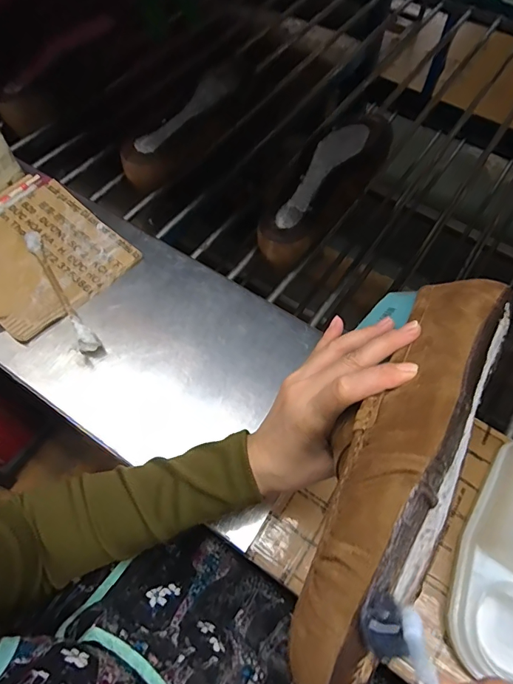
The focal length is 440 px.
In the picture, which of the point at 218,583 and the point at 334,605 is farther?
the point at 218,583

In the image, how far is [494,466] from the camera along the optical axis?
1.337 ft

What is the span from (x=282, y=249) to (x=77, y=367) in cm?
28.5

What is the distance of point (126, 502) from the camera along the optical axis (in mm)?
330

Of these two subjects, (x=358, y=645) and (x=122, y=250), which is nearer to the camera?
(x=358, y=645)

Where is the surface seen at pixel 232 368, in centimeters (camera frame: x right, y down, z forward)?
(-2.6, 2.9, 47.4)

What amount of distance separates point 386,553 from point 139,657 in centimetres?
23.6

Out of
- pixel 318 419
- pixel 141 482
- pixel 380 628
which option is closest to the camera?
pixel 380 628

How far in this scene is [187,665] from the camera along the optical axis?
0.32 meters

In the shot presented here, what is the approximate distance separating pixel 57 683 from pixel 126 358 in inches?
12.24

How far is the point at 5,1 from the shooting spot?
64.5 cm

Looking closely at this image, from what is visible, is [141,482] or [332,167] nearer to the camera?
[141,482]

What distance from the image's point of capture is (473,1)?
969 millimetres

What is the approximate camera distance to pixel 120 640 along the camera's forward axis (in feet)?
1.04

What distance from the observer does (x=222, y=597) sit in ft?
1.29

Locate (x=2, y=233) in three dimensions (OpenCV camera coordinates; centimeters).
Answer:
(-32.3, -13.8, 55.3)

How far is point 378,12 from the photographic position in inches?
42.16

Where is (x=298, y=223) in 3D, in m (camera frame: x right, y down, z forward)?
(0.054, -0.154, 0.566)

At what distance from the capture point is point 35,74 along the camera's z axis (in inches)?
28.40

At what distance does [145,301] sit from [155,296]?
13mm

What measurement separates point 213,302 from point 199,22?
78.9 cm

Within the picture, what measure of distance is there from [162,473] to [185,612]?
143mm

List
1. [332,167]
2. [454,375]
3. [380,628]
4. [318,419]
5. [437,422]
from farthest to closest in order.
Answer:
[332,167]
[318,419]
[454,375]
[437,422]
[380,628]
